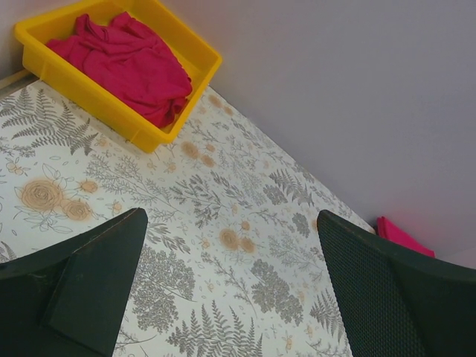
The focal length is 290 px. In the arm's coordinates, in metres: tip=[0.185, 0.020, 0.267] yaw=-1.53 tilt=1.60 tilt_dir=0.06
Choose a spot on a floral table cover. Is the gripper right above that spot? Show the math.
Floral table cover: at (232, 282)
Going straight down, the gripper lands at: (76, 325)
Offset right in the picture ≈ 0.201 m
Offset up in the picture ≈ 0.099 m
Picture right, in the arm's axes = (cos(yaw), sin(yaw)) = (cos(-1.53), sin(-1.53)) = (0.041, -0.999)
Picture up, in the arm's axes = (-sin(yaw), cos(yaw)) = (0.999, 0.041)
Move = offset right * picture right + offset up * picture up = 0.201 * (0.041, -0.999) + 0.099 * (0.999, 0.041) = (0.107, -0.197) m
Target = tip + move = (0.185, 0.020) + (0.107, -0.197) = (0.292, -0.177) m
Length of the move = sqrt(0.107^2 + (-0.197)^2) = 0.224 m
Lined up (within 0.02 m)? 0.224 >= 0.02, so no
